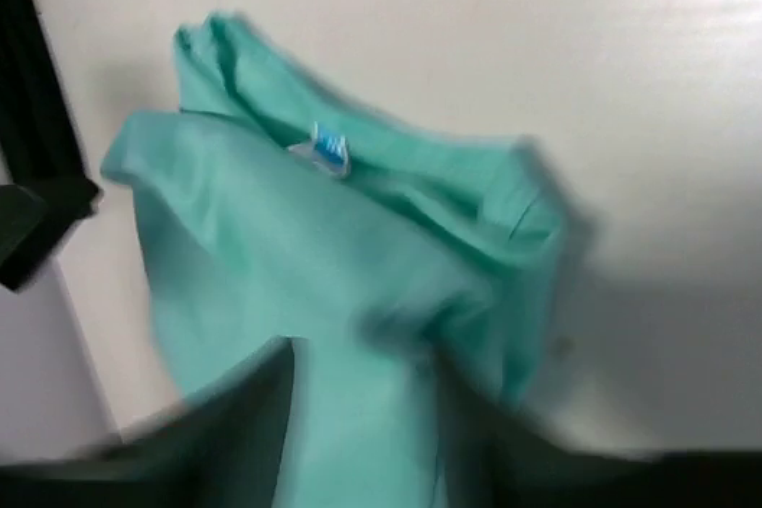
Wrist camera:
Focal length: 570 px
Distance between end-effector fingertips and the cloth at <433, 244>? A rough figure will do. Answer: 4 centimeters.
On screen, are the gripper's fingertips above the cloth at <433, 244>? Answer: No.
